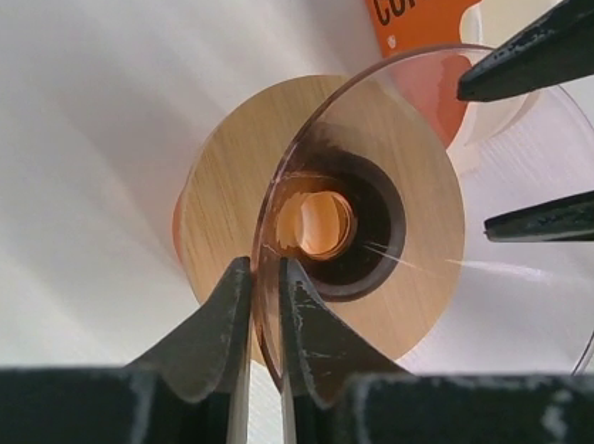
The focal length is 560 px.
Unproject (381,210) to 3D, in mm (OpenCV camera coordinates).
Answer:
(35, -5, 231)

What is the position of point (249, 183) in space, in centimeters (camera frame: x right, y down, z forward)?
(-1.8, -1.4, 20.7)

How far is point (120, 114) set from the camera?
32.2 centimetres

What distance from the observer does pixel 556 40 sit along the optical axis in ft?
0.415

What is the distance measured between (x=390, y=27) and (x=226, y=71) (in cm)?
11.0

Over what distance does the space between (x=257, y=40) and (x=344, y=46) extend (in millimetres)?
62

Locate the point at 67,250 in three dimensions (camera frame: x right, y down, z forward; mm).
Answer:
(-131, 16, 311)

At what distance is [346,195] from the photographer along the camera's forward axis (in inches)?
9.04

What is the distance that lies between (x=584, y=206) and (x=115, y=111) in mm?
268

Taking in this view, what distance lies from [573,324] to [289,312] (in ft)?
0.447

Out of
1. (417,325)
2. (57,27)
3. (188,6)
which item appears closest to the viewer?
(417,325)

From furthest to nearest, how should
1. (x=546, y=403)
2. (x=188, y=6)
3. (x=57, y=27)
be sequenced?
(x=188, y=6)
(x=57, y=27)
(x=546, y=403)

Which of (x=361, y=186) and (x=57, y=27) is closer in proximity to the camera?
(x=361, y=186)

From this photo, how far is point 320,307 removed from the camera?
108 mm

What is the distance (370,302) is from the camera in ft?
0.733

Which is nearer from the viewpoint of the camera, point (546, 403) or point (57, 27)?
point (546, 403)

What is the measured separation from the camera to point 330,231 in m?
0.228

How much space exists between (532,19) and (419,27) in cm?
6.5

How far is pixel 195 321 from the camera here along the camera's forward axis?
0.331ft

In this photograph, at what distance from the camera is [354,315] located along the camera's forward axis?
22.0 cm

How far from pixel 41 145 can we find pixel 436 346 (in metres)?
0.236

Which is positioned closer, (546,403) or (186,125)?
(546,403)

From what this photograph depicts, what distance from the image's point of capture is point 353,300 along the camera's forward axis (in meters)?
0.221
